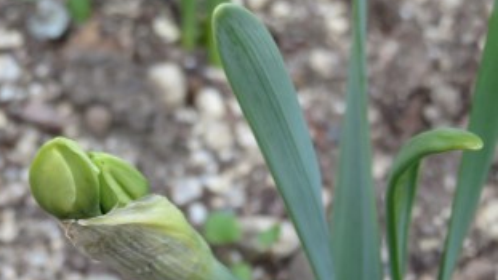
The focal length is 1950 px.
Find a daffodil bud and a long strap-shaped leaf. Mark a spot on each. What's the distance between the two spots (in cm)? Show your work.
Daffodil bud: at (148, 245), depth ≈ 48.8 cm
Long strap-shaped leaf: at (290, 178), depth ≈ 51.7 cm
Gap across the image ≈ 4.3 cm
Depth gap = 51.7 - 48.8 = 2.9 cm
Straight-line distance = √(gap across the image² + depth gap²) = √(4.3² + 2.9²) = 5.2 cm
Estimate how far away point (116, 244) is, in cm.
48.6
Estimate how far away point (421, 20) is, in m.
0.798
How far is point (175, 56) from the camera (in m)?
0.776
